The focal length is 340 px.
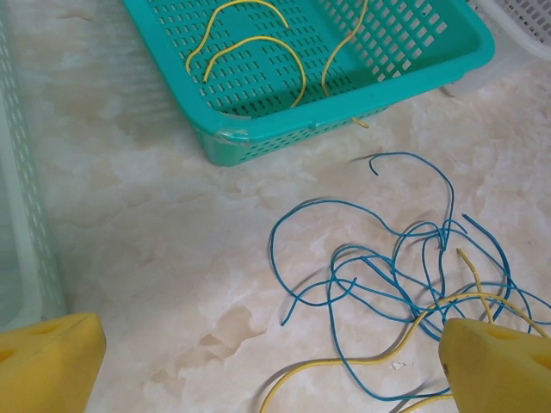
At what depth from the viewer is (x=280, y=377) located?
0.231 metres

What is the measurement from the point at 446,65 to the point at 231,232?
19.8cm

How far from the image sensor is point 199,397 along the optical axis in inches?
8.43

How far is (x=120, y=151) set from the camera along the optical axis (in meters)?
0.266

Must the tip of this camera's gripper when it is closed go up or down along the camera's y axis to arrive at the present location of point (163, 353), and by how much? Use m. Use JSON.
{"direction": "down", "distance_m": 0.059}

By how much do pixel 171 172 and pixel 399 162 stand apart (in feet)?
0.708

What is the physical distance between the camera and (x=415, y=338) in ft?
0.871

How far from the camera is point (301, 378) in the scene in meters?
0.234

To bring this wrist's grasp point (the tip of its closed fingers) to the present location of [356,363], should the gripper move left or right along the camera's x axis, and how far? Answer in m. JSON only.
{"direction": "right", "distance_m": 0.063}

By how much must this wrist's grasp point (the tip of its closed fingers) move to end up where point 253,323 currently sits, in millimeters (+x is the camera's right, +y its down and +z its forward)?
(-12, 47, 146)

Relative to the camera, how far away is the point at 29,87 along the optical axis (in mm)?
267

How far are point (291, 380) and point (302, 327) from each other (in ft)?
0.120

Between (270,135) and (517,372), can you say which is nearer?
(517,372)

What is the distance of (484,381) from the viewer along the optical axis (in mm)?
77

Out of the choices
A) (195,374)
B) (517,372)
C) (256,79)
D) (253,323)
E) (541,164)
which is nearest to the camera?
(517,372)

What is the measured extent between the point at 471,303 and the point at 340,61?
26.9 centimetres

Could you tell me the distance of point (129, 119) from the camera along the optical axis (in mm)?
278

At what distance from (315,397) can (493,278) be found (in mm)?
201

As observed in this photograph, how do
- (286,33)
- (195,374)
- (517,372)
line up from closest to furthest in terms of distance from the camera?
(517,372), (195,374), (286,33)

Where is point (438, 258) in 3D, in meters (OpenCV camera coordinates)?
(0.151, 0.044, 0.301)

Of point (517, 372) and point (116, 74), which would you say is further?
point (116, 74)

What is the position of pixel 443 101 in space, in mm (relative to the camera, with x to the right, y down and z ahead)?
(200, -124, 387)

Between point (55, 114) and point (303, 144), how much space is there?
0.676 ft

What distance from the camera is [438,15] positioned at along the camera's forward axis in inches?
11.40

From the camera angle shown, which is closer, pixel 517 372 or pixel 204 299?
pixel 517 372

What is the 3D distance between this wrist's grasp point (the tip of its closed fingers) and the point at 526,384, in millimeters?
57

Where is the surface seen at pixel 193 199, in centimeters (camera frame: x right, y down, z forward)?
(-6.0, -0.8, 26.5)
